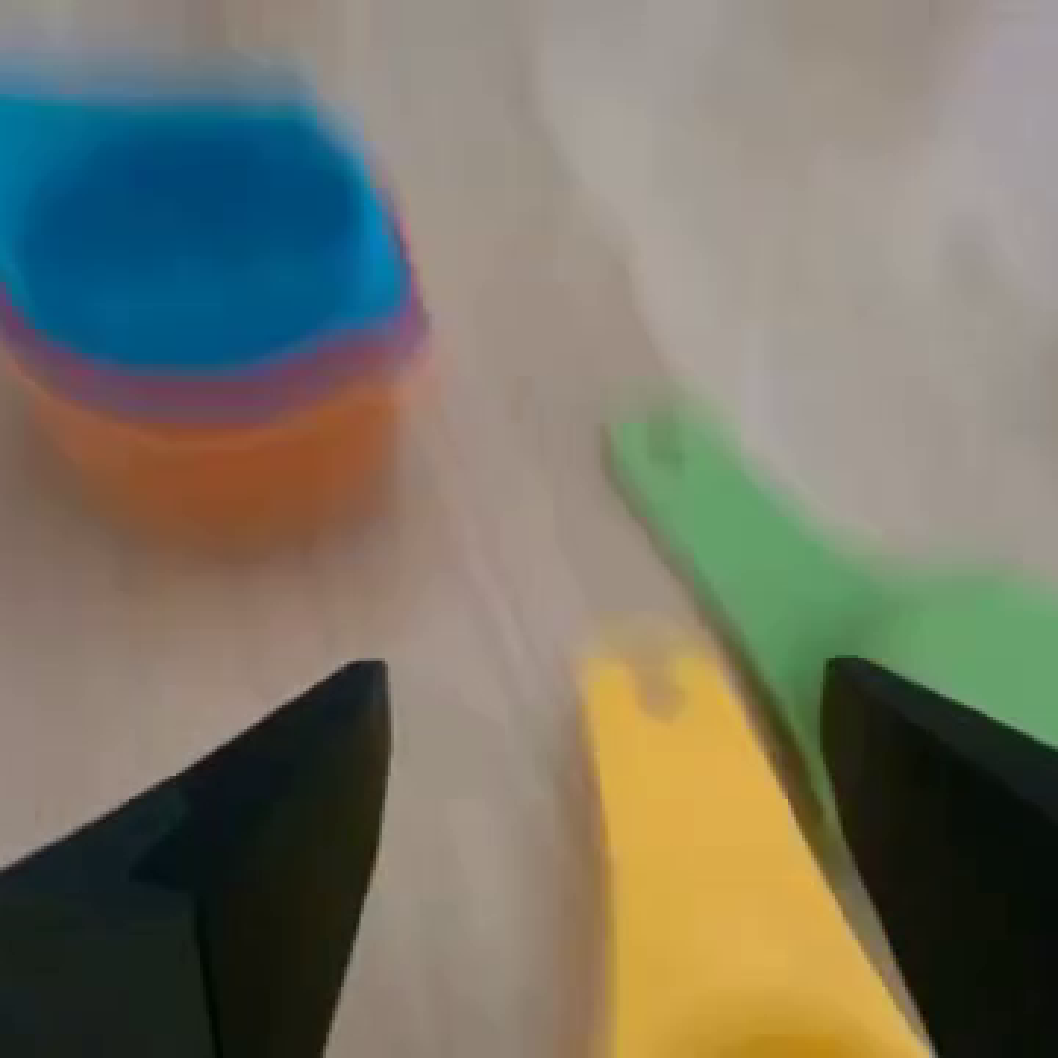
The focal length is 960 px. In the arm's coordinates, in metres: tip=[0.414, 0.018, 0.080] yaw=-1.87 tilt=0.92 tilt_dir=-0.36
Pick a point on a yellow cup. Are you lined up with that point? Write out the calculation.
Yellow cup: pixel (697, 856)
Spot straight below the gripper: (534, 867)
Error right in the image: about 0.025 m
Error up in the image: about -0.004 m
Image right, in the arm's axes = (cos(yaw), sin(yaw)) = (cos(-1.87), sin(-1.87)) = (-0.295, -0.956)
Image up, in the arm's axes = (-sin(yaw), cos(yaw)) = (0.956, -0.295)
Move = error right * image right + error up * image up = 0.025 * (-0.295, -0.956) + (-0.004) * (0.956, -0.295) = (-0.011, -0.023) m
New position = tip + move = (0.414, 0.018) + (-0.011, -0.023) = (0.403, -0.005) m
Distance to move = sqrt((-0.011)^2 + (-0.023)^2) = 0.025 m
Lined up (within 0.02 m)? 0.025 >= 0.02, so no
